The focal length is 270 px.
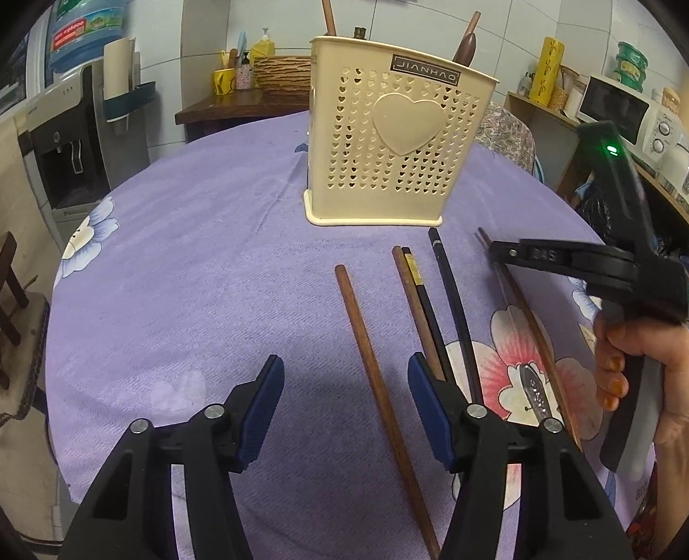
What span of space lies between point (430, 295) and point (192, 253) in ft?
0.608

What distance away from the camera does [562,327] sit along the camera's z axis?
0.184 metres

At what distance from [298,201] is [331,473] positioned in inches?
8.86

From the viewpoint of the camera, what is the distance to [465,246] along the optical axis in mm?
238

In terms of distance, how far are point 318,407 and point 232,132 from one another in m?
0.438

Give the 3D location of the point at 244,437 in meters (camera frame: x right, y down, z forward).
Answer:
(-0.030, 0.046, 0.066)

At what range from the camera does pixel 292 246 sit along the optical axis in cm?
20.7

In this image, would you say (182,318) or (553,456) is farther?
(182,318)

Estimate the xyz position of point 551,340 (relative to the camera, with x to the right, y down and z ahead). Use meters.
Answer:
(0.172, 0.049, 0.174)

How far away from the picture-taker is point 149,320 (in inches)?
5.73

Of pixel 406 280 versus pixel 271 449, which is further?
pixel 406 280

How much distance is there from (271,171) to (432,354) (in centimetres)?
25.6

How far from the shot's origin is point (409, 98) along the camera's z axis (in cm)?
15.5

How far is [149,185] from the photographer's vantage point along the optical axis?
0.251 m

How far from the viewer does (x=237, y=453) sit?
60 millimetres

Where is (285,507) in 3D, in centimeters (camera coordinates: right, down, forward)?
(-2.7, 10.3, 9.0)

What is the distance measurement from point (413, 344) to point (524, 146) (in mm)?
914

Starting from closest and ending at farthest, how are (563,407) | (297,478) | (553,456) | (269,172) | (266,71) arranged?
(553,456), (297,478), (563,407), (269,172), (266,71)

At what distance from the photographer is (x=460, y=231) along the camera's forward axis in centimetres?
25.3

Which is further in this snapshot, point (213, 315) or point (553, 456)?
point (213, 315)

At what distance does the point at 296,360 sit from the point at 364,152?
0.496 ft

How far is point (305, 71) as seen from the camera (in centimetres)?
57.3

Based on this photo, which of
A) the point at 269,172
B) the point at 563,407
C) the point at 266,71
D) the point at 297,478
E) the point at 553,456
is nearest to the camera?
the point at 553,456
